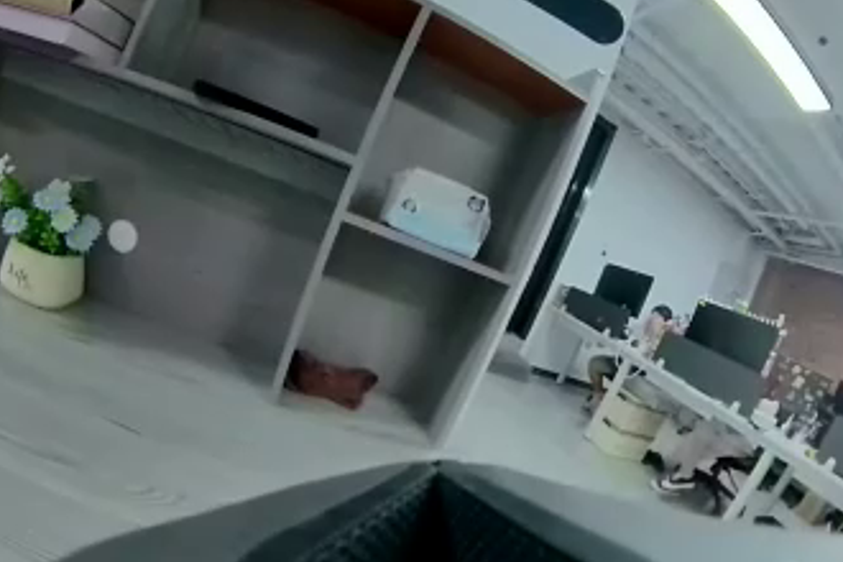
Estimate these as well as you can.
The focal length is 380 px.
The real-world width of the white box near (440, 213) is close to 95 mm.
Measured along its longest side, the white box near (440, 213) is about 143 mm.
